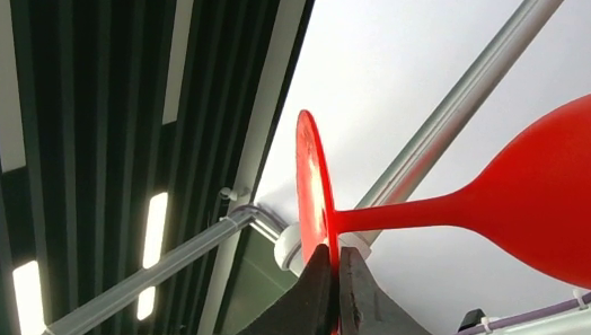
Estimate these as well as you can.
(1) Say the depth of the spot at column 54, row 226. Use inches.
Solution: The spot at column 54, row 226 sits about 90.0 in away.
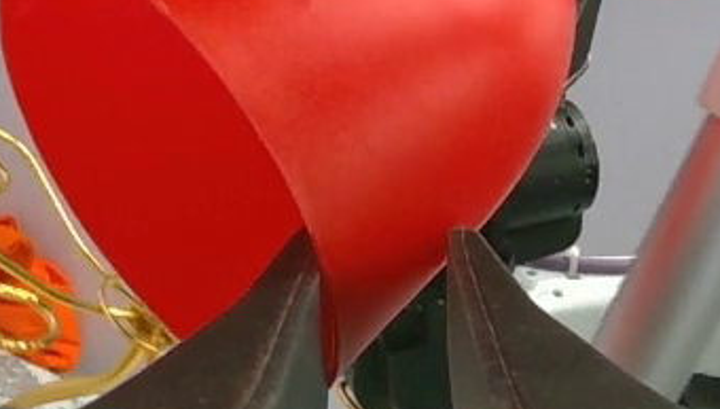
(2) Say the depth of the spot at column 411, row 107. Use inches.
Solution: The spot at column 411, row 107 sits about 5.5 in away.
